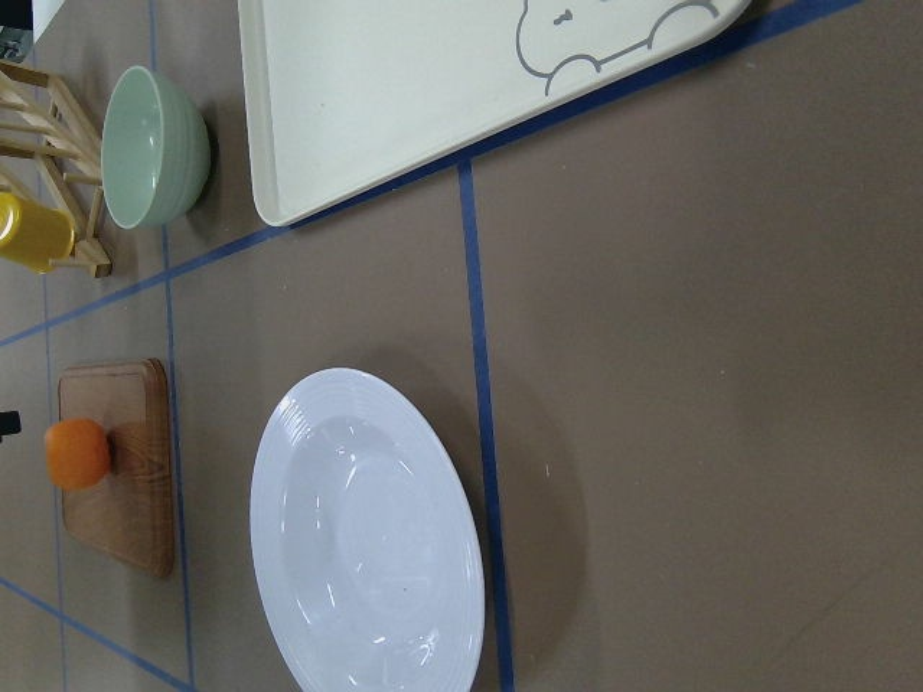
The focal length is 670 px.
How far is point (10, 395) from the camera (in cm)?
106.1
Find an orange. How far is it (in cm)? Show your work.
Pixel: (78, 460)
Opposite edges: (72, 420), (83, 488)
Size in pixels = √((83 − 72)² + (488 − 420)²) = 69 px
True size ≈ 7.3 cm
Distance = focal length × true size ÷ size in pixels = 670 × 7.3 ÷ 69 = 70.9 cm
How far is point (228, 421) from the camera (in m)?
0.572
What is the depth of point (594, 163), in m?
0.316
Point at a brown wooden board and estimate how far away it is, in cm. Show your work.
Pixel: (123, 515)
Opposite edges: (113, 363), (119, 558)
Size in pixels = √((119 − 113)² + (558 − 363)²) = 195 px
True size ≈ 20.9 cm
Distance = focal length × true size ÷ size in pixels = 670 × 20.9 ÷ 195 = 71.8 cm
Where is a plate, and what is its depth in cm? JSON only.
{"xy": [364, 539], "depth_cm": 42.8}
